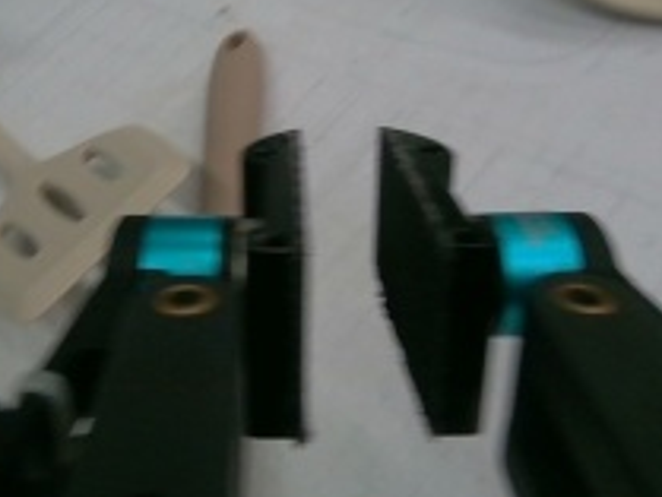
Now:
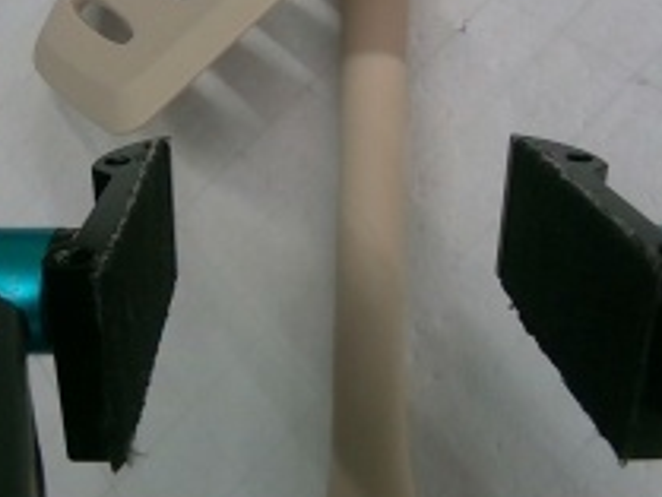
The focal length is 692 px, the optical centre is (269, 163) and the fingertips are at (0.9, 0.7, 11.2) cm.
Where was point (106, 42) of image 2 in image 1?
[18, 259]
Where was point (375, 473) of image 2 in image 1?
out of view
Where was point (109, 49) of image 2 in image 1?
[20, 263]
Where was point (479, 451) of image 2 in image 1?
out of view
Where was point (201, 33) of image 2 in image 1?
[85, 247]
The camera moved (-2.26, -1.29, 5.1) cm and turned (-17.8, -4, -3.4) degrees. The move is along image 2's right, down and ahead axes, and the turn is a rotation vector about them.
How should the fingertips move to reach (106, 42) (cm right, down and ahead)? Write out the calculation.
In image 1: (18, 259)
Lens distortion: small
Corrected for the turn = (18, 259) rotated by (17.8, 4, 3.4) degrees = (71, 29)
Disparity in x = 71 - 106 = -35 px
Pixels from centre = 71 - 269 = -198 px
Depth = (focal length · move right - pixels from centre · move ahead) / disparity = (692 · (-2.26) - (-198) · 5.1) / (-35) = (-1563.92 - (-1009.8)) / (-35) = -554.12 / (-35) = 15.8 cm
Right of the camera = (x - centre x) · depth / focal length = (106 - 269) · 15.8 / 692 = -3.7 cm
Down from the camera = (y - centre y) · depth / focal length = (42 - 163) · 15.8 / 692 = -2.8 cm
From the fingertips = (right, down, depth) - fingertips = (-3.7, -2.8, 15.8) - (0.9, 0.7, 11.2) = (-4.6, -3.5, 4.6) cm
Between the fingers? no
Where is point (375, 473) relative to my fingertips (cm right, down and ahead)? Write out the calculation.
In image 1: out of view, so can't triangulate
Estimated depth ≈ 12.6 cm
Right of the camera = (x - centre x) · depth / focal length = (375 - 269) · 12.6 / 692 = 1.9 cm
Down from the camera = (y - centre y) · depth / focal length = (473 - 163) · 12.6 / 692 = 5.6 cm
From the fingertips = (right, down, depth) - fingertips = (1.9, 5.6, 12.6) - (0.9, 0.7, 11.2) = (1.0, 4.9, 1.4) cm
Between the fingers? no
